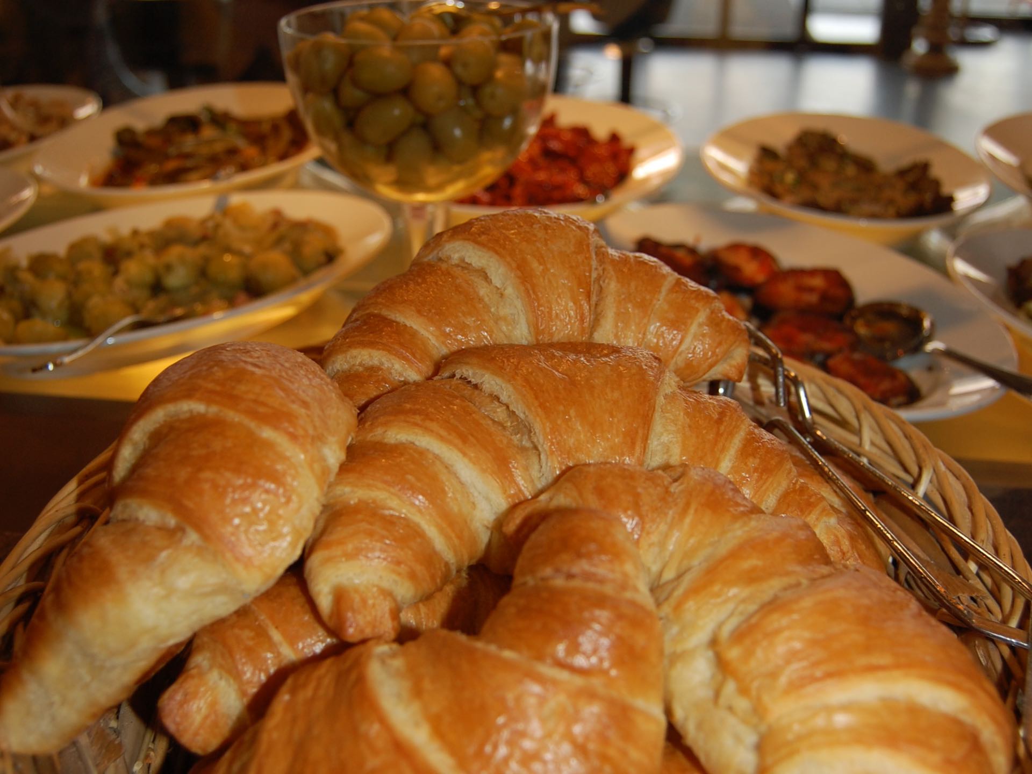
1. How far is the white ceramic plate at (x=867, y=285) from where the picture was taken?
approximately 73.1 cm
2. Of the two, the small round bowl at (x=858, y=140) and point (x=513, y=638), which one is farther back?
the small round bowl at (x=858, y=140)
3. How far into the scene is point (x=704, y=360), counting from the camera?
approximately 53.7 cm
